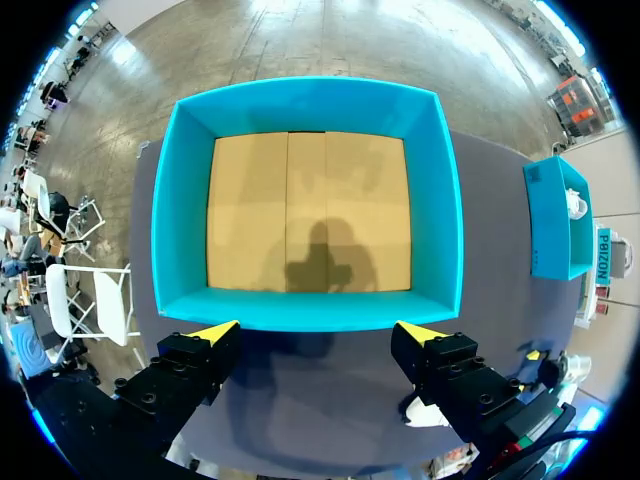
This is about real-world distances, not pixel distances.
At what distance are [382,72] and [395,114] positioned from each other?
1424mm

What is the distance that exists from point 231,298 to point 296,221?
6.21 inches

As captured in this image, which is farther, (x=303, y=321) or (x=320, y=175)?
(x=320, y=175)

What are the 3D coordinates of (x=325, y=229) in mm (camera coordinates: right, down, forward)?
(11, -25, 339)

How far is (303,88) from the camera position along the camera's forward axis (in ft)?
0.732

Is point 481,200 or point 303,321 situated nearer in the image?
point 303,321

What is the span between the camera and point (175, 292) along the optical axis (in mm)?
238

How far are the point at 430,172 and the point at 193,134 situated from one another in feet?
1.204

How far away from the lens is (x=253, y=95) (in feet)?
0.753

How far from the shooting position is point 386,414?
344 mm

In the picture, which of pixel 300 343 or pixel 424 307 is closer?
pixel 424 307

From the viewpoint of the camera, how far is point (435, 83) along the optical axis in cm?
113.0

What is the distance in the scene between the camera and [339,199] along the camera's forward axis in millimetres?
338

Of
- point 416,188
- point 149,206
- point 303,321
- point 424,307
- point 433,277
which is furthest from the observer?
point 149,206

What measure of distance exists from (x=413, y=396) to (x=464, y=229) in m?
0.373

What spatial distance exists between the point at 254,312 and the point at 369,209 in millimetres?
236

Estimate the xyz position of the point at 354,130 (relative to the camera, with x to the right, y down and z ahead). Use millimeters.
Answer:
(63, -201, 329)

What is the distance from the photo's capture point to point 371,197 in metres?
0.339

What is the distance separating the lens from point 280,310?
0.247 meters

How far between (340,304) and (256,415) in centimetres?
34.9

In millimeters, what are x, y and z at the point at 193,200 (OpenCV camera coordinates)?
(-199, -71, 290)

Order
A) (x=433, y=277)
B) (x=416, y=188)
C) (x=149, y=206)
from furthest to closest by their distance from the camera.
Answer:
1. (x=149, y=206)
2. (x=416, y=188)
3. (x=433, y=277)

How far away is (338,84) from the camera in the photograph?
21.4 centimetres
